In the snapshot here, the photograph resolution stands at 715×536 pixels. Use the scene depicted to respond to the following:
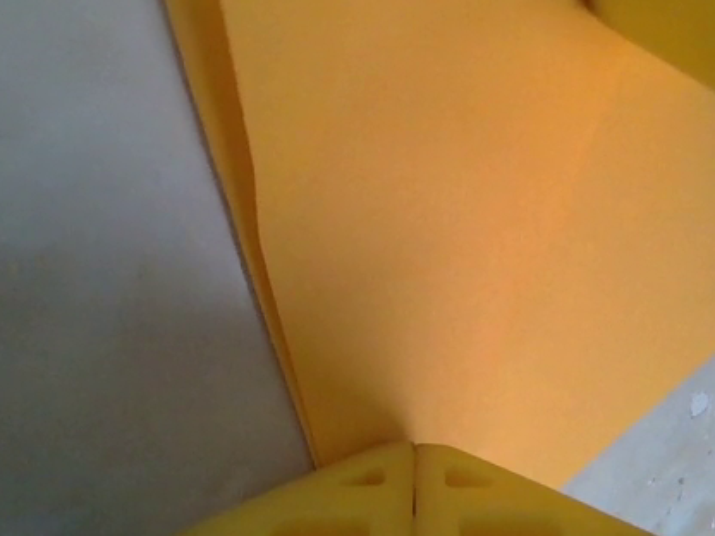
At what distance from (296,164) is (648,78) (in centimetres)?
6.6

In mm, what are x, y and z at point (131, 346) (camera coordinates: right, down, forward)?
(-23, 8, 72)

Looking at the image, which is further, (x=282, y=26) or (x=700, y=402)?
(x=700, y=402)

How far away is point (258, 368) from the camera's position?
0.08 metres

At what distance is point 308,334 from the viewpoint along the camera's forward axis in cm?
8.3

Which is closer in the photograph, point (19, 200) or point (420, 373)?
point (19, 200)

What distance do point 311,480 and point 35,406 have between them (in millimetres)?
31

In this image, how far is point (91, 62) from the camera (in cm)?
6.3

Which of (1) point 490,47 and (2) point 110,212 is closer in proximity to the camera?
(2) point 110,212

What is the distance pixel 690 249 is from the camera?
126 millimetres

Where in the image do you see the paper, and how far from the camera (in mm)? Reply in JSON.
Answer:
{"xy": [456, 194], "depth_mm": 90}

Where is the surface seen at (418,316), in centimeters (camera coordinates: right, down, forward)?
(0.8, 0.7, 9.2)

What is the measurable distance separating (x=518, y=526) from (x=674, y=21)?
0.06m

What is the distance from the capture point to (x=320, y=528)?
74 millimetres

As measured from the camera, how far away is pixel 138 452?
7.5cm

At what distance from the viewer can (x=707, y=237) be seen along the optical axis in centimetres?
12.9

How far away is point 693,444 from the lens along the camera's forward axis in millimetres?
144

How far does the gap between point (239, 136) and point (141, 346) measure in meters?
0.02
